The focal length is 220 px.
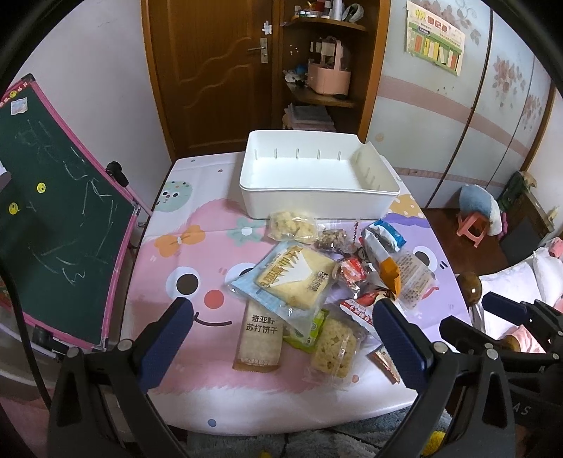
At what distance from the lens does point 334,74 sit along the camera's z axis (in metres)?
0.802

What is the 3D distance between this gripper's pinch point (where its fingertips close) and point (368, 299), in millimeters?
190

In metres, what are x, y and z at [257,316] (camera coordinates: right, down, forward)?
(-0.033, 0.113, 0.301)

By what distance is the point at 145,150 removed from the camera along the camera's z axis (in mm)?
1126

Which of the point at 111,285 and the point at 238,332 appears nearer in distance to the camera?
the point at 238,332

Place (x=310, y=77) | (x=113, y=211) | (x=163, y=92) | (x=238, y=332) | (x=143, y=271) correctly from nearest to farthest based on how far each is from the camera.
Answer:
(x=238, y=332) < (x=143, y=271) < (x=113, y=211) < (x=310, y=77) < (x=163, y=92)

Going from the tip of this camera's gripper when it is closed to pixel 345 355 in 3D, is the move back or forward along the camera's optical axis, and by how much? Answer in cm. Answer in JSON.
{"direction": "forward", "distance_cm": 11.9}

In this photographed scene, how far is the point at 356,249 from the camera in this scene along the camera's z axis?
35.4 cm

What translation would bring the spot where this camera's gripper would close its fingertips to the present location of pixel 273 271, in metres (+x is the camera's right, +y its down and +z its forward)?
(-0.009, 0.014, 0.186)

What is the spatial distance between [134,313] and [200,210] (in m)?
0.255

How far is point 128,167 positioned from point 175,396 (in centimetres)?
120.4

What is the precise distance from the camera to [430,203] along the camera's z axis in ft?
4.552

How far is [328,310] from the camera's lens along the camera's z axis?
0.995 ft

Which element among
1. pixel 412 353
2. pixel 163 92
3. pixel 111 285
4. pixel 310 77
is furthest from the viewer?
pixel 163 92

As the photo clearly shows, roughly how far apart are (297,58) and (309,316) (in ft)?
4.899

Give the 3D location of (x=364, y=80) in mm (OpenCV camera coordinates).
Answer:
(378, -706, 724)

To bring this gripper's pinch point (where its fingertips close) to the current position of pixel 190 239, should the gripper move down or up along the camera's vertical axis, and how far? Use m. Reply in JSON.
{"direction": "up", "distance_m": 0.033}

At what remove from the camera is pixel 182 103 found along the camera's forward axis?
1.220 metres

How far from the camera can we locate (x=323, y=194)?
371 millimetres

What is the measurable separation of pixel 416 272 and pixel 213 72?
1552 millimetres

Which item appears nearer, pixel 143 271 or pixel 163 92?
pixel 143 271

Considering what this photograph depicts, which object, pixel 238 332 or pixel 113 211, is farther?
pixel 113 211

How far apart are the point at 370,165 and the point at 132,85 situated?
1362 mm

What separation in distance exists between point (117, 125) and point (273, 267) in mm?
1161

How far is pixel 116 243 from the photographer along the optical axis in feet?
1.690

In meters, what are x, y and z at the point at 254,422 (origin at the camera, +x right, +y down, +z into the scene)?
(-0.034, 0.248, 0.213)

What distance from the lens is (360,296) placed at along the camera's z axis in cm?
28.3
